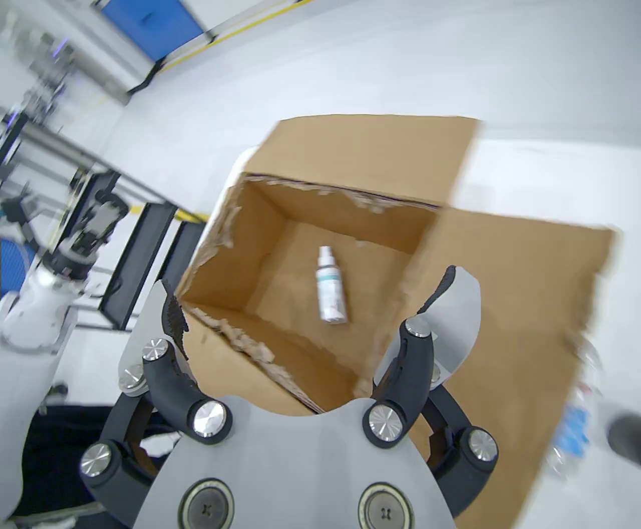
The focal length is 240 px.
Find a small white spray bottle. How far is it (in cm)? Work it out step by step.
Position in the image: (329, 292)
Edges: (326, 246), (334, 324)
Apparent size = √((334 − 326)² + (324 − 246)²) = 78 px
Actual size ≈ 12.8 cm
Depth = focal length × actual size ÷ apparent size = 240 × 12.8 ÷ 78 = 39.4 cm
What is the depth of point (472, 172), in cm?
36.9
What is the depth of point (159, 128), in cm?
267.1
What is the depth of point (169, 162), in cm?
228.6
